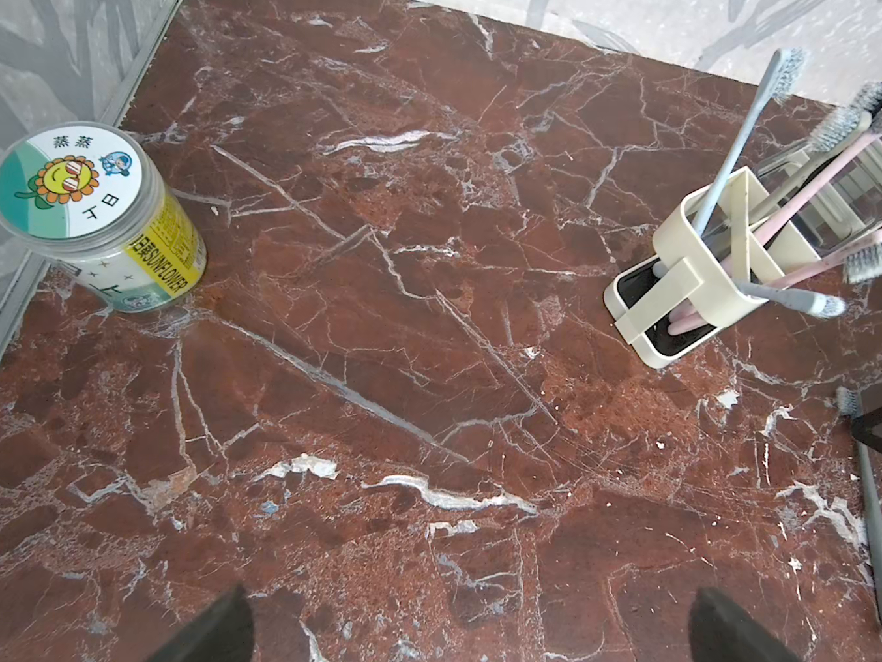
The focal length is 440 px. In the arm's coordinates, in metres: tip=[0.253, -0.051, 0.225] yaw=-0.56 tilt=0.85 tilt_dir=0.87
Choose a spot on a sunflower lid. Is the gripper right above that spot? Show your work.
Sunflower lid: pixel (69, 179)
Where the gripper would land: (416, 568)
Gap right in the image ≈ -0.215 m
Gap up in the image ≈ 0.199 m
Image right, in the arm's axes = (cos(yaw), sin(yaw)) = (cos(-0.56), sin(-0.56)) = (0.847, -0.531)
Image up, in the arm's axes = (-sin(yaw), cos(yaw)) = (0.531, 0.847)
Move = gap right × image right + gap up × image up = -0.215 × (0.847, -0.531) + 0.199 × (0.531, 0.847) = (-0.076, 0.283) m
Goal = tip + move = (0.253, -0.051) + (-0.076, 0.283) = (0.177, 0.232) m
Distance to move = √((-0.076)² + 0.283²) = 0.293 m
Lined up (within 0.02 m)? 0.293 ≥ 0.02, so no
